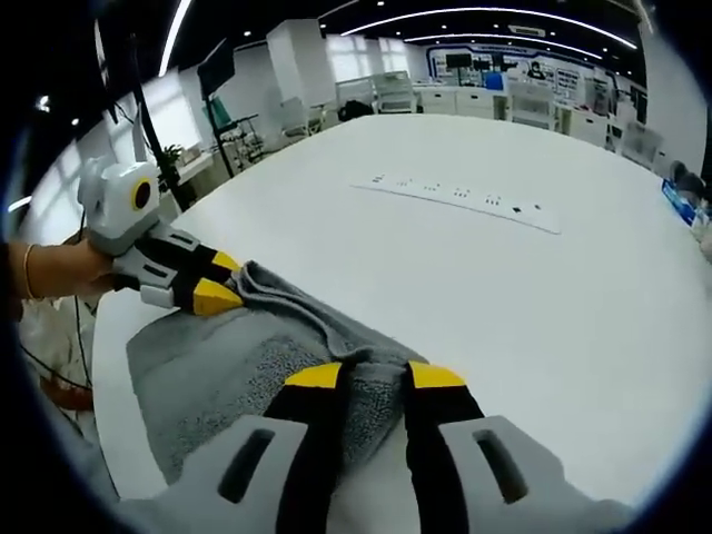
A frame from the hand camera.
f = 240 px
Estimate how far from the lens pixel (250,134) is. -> Roughly 183 centimetres from the viewpoint.
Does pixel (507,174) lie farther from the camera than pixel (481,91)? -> no
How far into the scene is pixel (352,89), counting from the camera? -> The depth is 221 centimetres.
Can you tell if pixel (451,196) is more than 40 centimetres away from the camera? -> no
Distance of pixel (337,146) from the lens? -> 54 centimetres.
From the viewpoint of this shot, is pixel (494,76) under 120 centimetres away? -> no
